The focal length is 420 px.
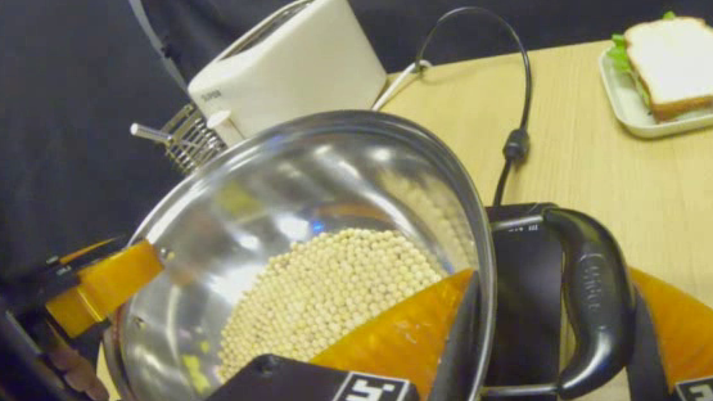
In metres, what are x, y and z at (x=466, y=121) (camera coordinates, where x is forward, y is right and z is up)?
(0.414, 0.115, 0.094)

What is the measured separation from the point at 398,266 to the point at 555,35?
50.1cm

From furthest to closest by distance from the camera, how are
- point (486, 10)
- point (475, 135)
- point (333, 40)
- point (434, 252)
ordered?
point (486, 10) > point (333, 40) > point (475, 135) > point (434, 252)

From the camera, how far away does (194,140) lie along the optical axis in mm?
547

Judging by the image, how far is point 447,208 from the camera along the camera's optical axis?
188mm

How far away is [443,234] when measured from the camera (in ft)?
0.656

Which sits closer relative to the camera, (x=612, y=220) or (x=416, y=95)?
(x=612, y=220)

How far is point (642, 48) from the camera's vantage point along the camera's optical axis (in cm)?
29.3

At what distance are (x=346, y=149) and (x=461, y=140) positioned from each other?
0.625 ft

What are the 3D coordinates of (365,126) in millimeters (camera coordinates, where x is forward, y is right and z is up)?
(226, 5, 45)

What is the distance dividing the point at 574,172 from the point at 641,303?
223 millimetres

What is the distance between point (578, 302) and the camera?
0.352ft

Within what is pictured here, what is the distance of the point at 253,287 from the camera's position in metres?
0.281

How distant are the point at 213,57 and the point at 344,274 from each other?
64.5 cm

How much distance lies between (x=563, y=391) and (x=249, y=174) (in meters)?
0.240

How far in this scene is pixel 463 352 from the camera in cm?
10.4

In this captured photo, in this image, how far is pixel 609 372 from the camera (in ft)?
0.295

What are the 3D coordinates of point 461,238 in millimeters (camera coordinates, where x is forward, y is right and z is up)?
(182, 46, -20)

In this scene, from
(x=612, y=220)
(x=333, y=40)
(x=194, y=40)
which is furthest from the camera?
(x=194, y=40)

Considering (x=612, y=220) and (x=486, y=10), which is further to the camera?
(x=486, y=10)

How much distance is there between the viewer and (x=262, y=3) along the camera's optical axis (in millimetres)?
653

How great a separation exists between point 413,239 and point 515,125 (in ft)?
0.703

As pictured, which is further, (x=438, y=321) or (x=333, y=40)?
(x=333, y=40)
